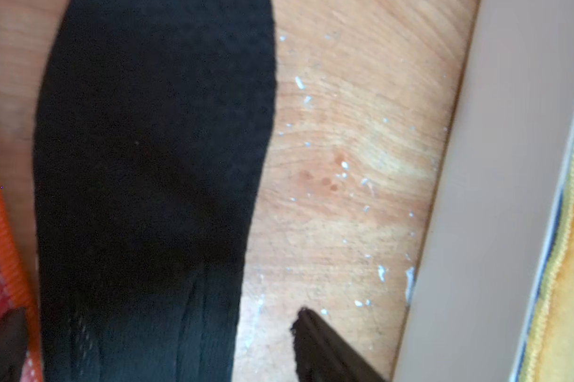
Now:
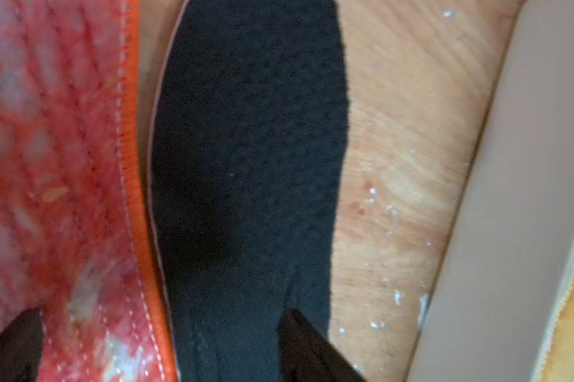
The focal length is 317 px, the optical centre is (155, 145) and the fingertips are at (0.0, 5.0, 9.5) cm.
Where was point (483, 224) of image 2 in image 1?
[464, 189]
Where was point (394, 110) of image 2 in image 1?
[361, 78]
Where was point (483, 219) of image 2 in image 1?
[465, 188]
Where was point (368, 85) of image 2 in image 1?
[329, 54]
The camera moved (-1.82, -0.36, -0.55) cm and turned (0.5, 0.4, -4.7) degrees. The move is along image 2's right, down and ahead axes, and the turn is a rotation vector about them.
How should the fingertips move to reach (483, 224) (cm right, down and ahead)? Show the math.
Same point in image 1: (464, 189)
Lens distortion: small
Without the rotation = (464, 189) rotated by (-0.5, -0.4, 4.7) degrees = (455, 216)
Disparity in x = 455 − 483 = -28 px
Pixels from centre = 455 − 155 = 300 px
Depth = (focal length × move right − pixels from centre × move ahead) ÷ disparity = (317 × (-1.82) − 300 × (-0.55)) ÷ (-28) = (-576.94 − (-165)) ÷ (-28) = -411.94 ÷ (-28) = 14.7 cm
Right of the camera ≈ 15.3 cm
Down from the camera ≈ 3.5 cm
From the fingertips = (right, down, depth) − fingertips = (15.3, 3.5, 14.7) − (0.0, 5.0, 9.5) = (15.3, -1.5, 5.2) cm
Between the fingers? no
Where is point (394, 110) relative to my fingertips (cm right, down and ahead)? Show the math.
Same point in image 1: (361, 78)
Lens distortion: small
Without the rotation = (361, 78) rotated by (-0.5, -0.4, 4.7) degrees = (362, 98)
Disparity in x = 362 − 394 = -32 px
Pixels from centre = 362 − 155 = 207 px
Depth = (focal length × move right − pixels from centre × move ahead) ÷ disparity = (317 × (-1.82) − 207 × (-0.55)) ÷ (-32) = (-576.94 − (-113.85)) ÷ (-32) = -463.09 ÷ (-32) = 14.5 cm
Right of the camera = (x − centre x) × depth ÷ focal length = (394 − 155) × 14.5 ÷ 317 = 10.9 cm
Down from the camera = (y − centre y) × depth ÷ focal length = (110 − 145) × 14.5 ÷ 317 = -1.6 cm
From the fingertips = (right, down, depth) − fingertips = (10.9, -1.6, 14.5) − (0.0, 5.0, 9.5) = (10.9, -6.6, 5.0) cm
Between the fingers? no
